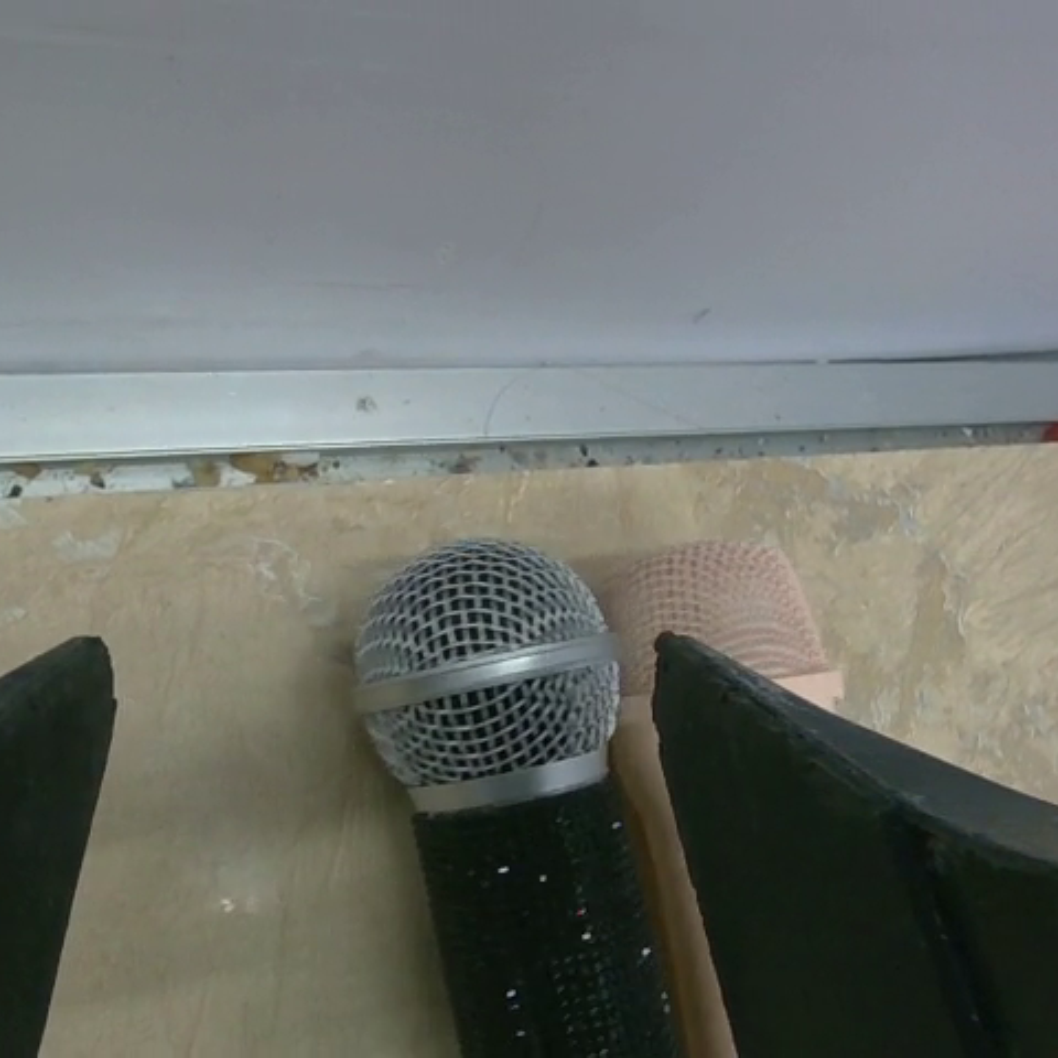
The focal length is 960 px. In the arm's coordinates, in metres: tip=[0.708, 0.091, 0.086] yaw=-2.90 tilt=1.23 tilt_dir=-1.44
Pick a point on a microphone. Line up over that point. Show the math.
Microphone: pixel (483, 640)
Spot straight below the gripper: (301, 766)
Error right in the image ≈ 0.022 m
Error up in the image ≈ 0.015 m
Image right, in the arm's axes = (cos(yaw), sin(yaw)) = (cos(-2.90), sin(-2.90)) = (-0.971, -0.239)
Image up, in the arm's axes = (-sin(yaw), cos(yaw)) = (0.239, -0.971)
Move = error right × image right + error up × image up = 0.022 × (-0.971, -0.239) + 0.015 × (0.239, -0.971) = (-0.018, -0.020) m
New position = tip + move = (0.708, 0.091) + (-0.018, -0.020) = (0.690, 0.071) m
Distance to move = √((-0.018)² + (-0.020)²) = 0.027 m
Lined up before moving (within 0.02 m)? 0.027 ≥ 0.02, so no
